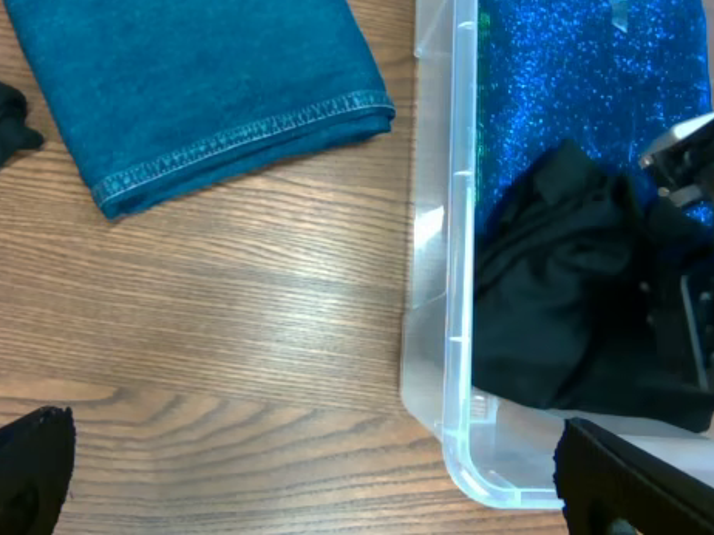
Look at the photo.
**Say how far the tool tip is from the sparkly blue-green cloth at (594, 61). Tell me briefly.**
About 16 in.

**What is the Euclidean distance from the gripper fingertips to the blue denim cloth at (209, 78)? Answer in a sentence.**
I'd put it at 11 in.

